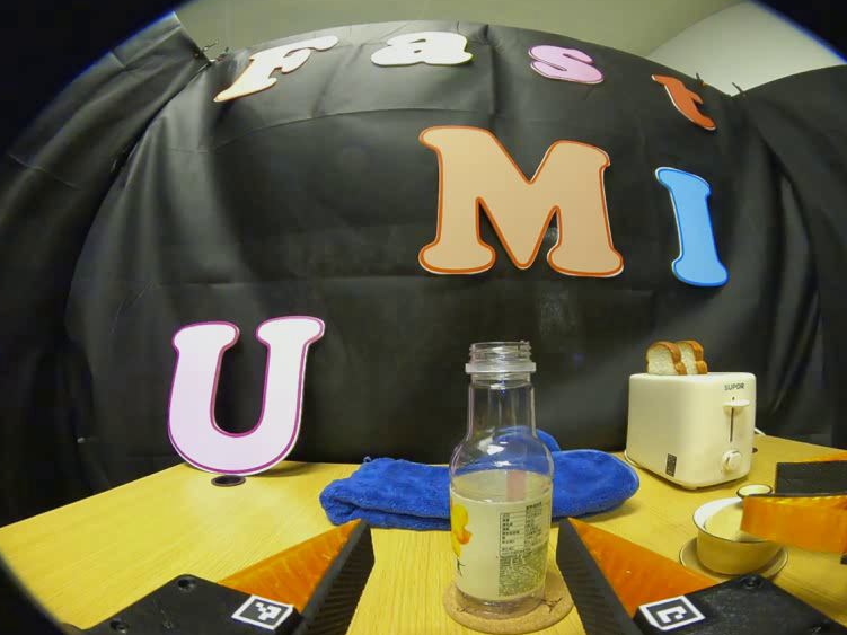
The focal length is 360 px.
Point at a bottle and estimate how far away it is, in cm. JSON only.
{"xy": [501, 467], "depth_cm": 16.8}
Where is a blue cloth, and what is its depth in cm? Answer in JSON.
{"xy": [391, 493], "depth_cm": 35.8}
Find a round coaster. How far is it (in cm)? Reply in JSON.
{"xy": [556, 602], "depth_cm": 18.0}
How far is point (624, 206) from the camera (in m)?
0.580
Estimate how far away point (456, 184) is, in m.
0.544
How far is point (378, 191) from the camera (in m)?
0.535
